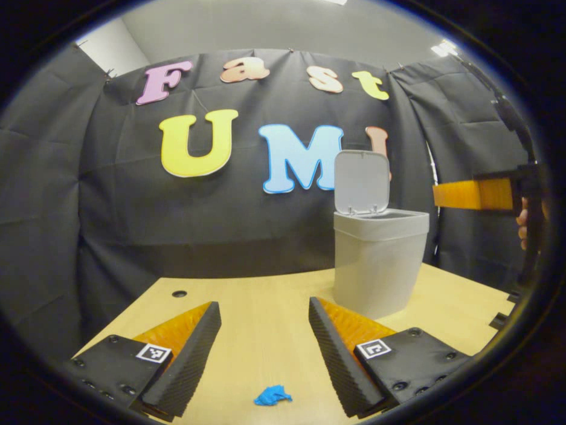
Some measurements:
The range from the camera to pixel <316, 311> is 11.8 centimeters.
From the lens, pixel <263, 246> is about 80.2 centimeters away.
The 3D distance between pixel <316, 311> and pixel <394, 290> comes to 43.8 centimeters.
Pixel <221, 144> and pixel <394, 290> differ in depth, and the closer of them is pixel <394, 290>.
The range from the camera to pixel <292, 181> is 78.8 centimeters.
